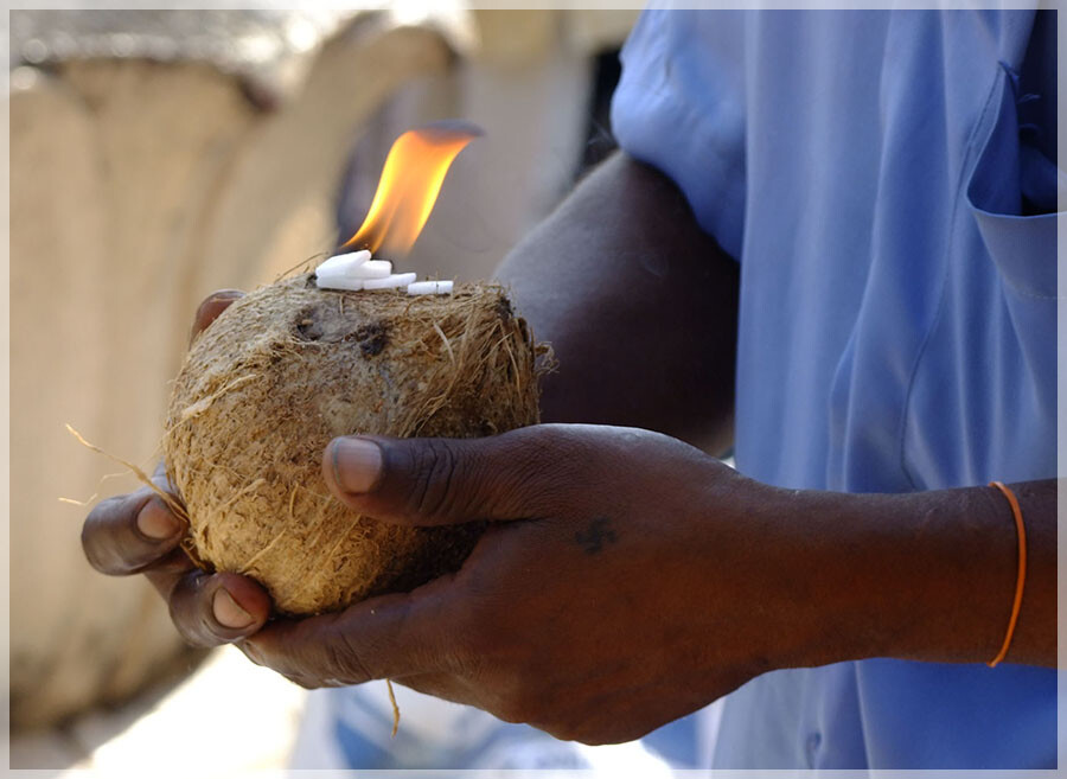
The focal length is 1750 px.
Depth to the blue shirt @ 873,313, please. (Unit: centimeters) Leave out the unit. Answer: 64.1
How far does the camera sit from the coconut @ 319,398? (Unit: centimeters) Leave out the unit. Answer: 59.7
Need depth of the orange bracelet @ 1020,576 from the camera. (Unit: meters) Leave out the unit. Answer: 0.546
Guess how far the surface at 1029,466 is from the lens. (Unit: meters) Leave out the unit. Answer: 0.588
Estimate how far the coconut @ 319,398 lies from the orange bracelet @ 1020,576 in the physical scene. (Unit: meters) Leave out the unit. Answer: 0.237
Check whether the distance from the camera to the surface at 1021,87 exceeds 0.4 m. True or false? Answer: true
